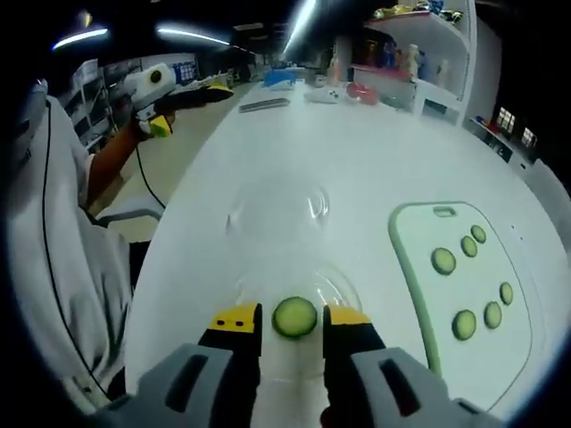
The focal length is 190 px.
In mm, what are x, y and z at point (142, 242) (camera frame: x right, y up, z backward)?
(-355, -66, -327)

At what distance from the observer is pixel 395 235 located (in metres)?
0.176

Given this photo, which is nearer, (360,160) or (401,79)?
(360,160)

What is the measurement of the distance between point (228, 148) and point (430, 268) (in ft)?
1.185

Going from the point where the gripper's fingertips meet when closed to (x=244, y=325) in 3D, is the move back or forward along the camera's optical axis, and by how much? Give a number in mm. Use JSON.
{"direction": "back", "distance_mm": 45}

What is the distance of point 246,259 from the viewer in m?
0.166

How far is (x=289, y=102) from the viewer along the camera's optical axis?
53.6 cm

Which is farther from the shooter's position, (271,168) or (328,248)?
(271,168)

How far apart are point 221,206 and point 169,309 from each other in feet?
0.437

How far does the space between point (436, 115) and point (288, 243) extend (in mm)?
1088

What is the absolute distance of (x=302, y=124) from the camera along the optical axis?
1.316ft

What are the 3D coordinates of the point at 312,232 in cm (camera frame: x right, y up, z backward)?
(1.7, -1.7, -18.6)

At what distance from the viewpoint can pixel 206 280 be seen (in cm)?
14.9

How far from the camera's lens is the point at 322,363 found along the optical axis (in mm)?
102

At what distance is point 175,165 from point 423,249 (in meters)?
2.582

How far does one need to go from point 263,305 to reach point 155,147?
3.720 metres

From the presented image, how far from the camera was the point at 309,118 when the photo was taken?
0.439 metres

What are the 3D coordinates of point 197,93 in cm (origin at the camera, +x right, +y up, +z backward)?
(-16.1, 20.1, -23.2)

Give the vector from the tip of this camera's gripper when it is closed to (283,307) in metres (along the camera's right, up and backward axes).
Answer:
(-0.020, -0.014, -0.001)

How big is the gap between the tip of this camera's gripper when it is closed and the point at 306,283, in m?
0.022

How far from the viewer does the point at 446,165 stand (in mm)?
295

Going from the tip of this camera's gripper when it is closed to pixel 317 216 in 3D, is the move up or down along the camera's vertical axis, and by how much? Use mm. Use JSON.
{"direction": "up", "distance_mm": 54}

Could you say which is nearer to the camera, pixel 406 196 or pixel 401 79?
pixel 406 196

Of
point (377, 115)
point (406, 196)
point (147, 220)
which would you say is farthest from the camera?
point (147, 220)

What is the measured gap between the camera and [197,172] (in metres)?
0.272

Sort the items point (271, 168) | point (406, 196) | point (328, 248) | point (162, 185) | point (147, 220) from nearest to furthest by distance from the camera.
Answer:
point (328, 248)
point (406, 196)
point (271, 168)
point (147, 220)
point (162, 185)

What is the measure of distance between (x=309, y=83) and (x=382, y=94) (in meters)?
0.442
